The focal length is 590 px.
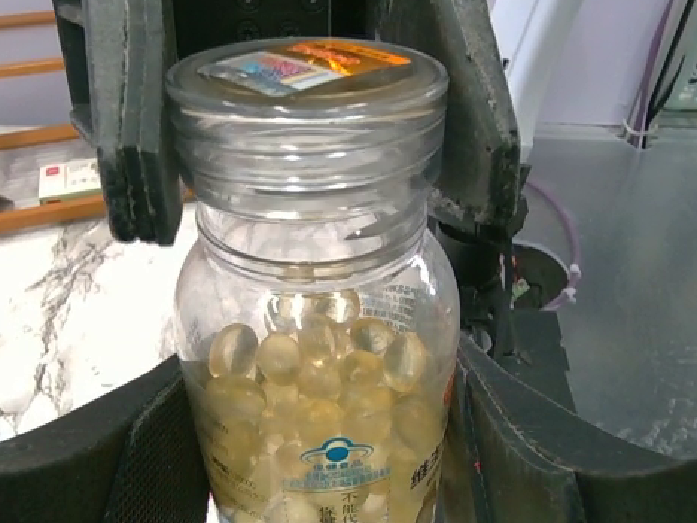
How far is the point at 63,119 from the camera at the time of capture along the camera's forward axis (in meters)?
0.782

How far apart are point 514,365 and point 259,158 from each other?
44.6 cm

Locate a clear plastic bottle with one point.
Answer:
(309, 276)

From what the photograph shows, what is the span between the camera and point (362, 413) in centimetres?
9.2

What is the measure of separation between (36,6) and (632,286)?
73.9cm

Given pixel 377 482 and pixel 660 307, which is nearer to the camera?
pixel 377 482

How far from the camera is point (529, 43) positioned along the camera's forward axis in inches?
16.23

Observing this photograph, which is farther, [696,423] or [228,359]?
[696,423]

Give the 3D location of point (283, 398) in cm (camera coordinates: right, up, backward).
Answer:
(-1.0, -2.1, -9.0)

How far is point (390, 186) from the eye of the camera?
7.9cm

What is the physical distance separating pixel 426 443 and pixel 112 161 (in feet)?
0.230

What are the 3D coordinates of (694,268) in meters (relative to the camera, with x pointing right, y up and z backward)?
(0.344, -0.007, -0.570)

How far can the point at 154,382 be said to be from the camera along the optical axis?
10.4 centimetres

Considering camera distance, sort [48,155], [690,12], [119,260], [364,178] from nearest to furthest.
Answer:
[364,178]
[119,260]
[690,12]
[48,155]

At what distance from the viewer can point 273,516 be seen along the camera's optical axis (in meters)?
0.104

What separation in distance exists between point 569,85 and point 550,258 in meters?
0.281

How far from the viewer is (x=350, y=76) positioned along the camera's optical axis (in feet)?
0.255

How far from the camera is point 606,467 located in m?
0.062
